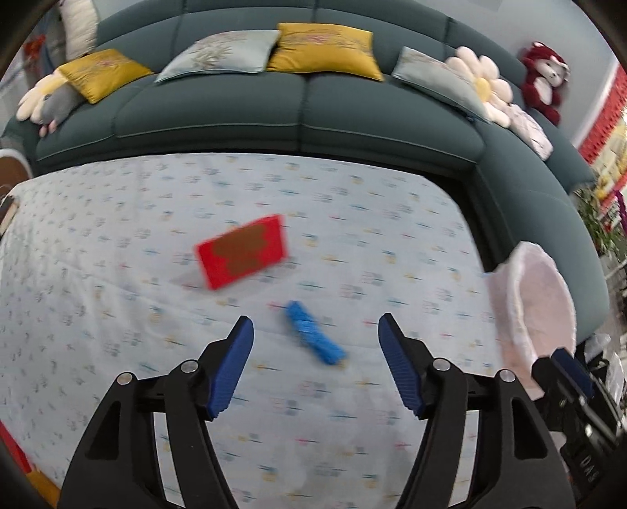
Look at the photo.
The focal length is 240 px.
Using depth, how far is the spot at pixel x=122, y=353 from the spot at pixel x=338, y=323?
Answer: 0.232m.
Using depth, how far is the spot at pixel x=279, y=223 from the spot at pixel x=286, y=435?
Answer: 0.200m.
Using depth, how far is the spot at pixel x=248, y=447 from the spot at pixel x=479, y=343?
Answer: 0.278m.
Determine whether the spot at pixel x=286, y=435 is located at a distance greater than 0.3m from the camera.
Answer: No.
